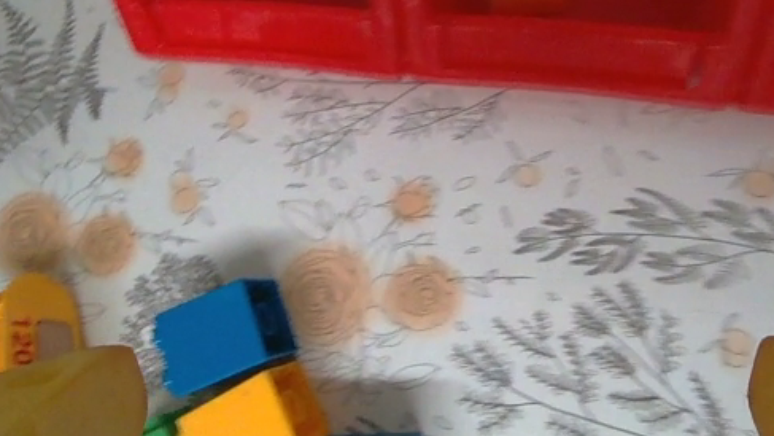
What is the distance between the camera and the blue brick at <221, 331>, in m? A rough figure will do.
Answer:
0.23
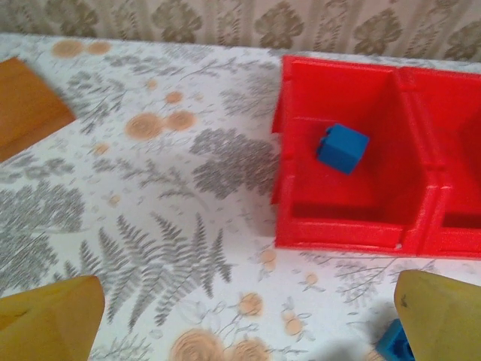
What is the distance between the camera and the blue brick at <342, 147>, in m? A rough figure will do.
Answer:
0.29
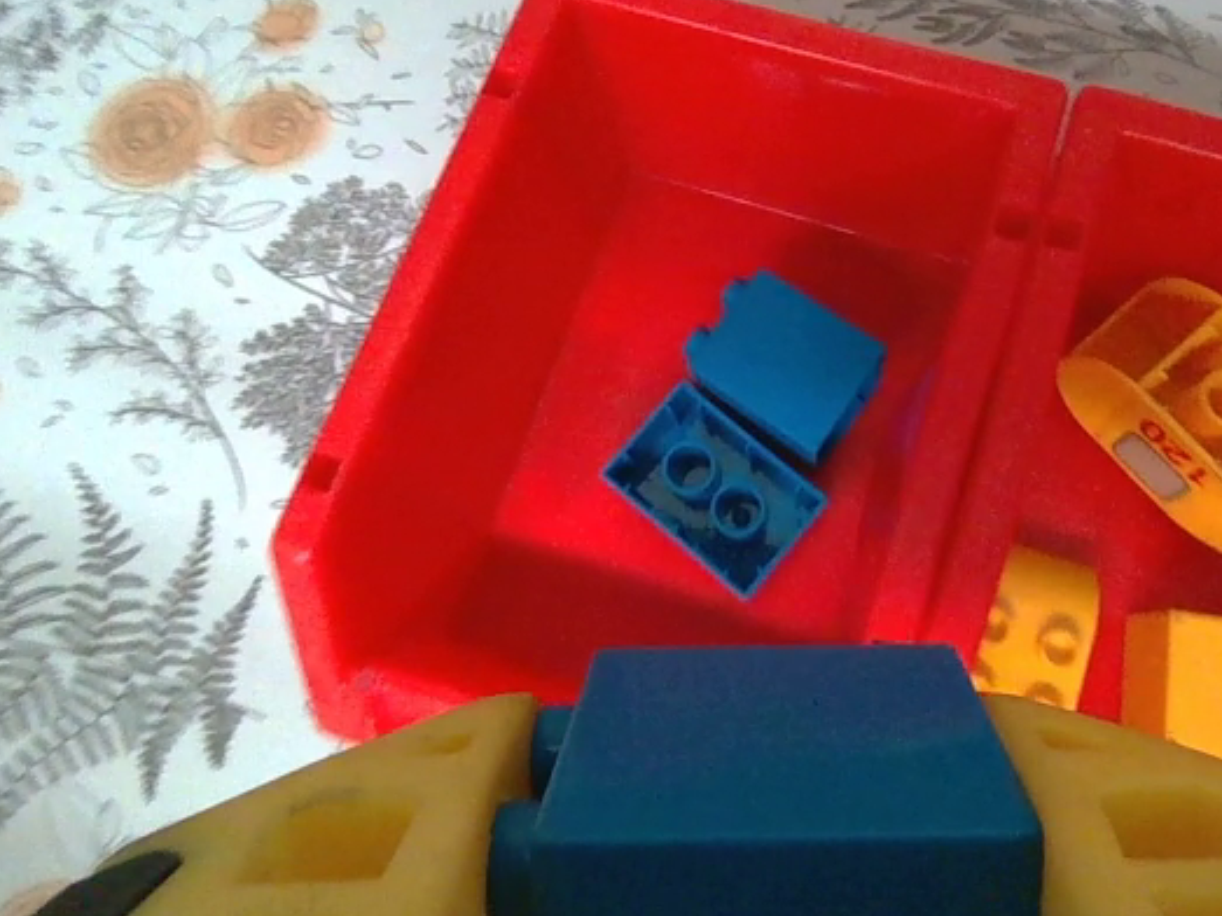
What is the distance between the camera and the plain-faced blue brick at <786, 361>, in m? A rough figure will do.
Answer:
0.22
